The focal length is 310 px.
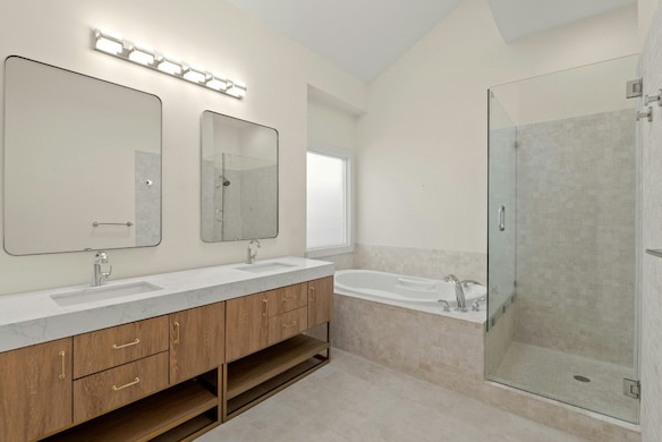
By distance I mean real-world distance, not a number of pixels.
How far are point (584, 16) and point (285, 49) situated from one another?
2448mm

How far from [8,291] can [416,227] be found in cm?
320

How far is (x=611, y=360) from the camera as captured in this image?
2374 mm

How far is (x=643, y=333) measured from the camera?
1.78m

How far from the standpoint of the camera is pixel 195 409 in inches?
66.9

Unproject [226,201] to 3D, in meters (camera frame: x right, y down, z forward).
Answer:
(-0.82, -0.15, 2.42)

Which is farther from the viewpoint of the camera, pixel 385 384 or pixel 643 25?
pixel 385 384

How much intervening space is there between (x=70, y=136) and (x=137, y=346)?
118 centimetres

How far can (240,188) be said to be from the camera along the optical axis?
253 cm

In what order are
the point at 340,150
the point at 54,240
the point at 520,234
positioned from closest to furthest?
1. the point at 54,240
2. the point at 520,234
3. the point at 340,150

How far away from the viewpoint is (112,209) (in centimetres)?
181

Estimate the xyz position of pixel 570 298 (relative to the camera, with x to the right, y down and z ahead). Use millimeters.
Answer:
(1964, 638, 2628)

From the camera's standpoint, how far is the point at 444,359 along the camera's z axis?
2.27 metres

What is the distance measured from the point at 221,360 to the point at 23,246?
3.77 feet

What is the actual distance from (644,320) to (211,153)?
2844mm

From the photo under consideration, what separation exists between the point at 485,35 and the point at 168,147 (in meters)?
3.01

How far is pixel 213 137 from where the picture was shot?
233 cm

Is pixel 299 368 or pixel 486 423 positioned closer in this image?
pixel 486 423

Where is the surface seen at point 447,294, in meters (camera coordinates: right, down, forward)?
(1.10, 0.70, 3.02)

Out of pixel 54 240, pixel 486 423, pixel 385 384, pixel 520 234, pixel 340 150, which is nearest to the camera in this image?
pixel 54 240

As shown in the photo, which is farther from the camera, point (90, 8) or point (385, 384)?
point (385, 384)

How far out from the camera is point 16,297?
1417mm

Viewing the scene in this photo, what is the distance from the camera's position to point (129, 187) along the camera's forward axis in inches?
74.0
